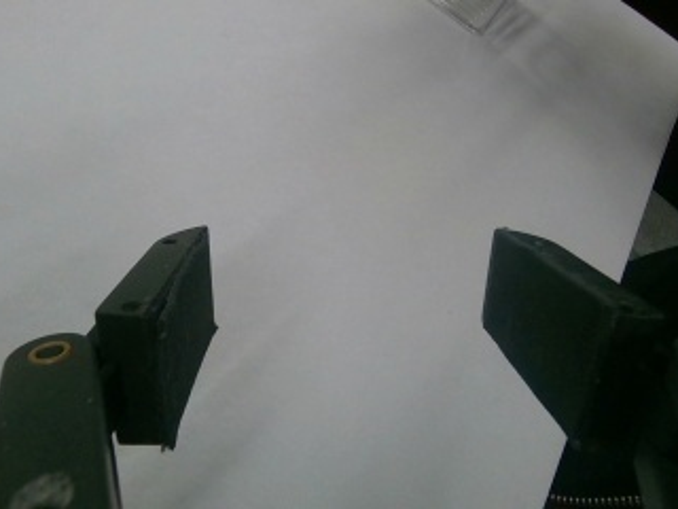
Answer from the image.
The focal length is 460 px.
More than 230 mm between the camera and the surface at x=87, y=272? No.
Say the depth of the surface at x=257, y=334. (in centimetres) Around 17.2 cm.
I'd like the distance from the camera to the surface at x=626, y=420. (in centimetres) 7.9 cm or so.
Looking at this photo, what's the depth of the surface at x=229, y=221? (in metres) I'd estimate 0.190 m.
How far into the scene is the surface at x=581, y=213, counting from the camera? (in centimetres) That's 28.5 cm.
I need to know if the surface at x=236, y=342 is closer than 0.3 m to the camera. Yes.
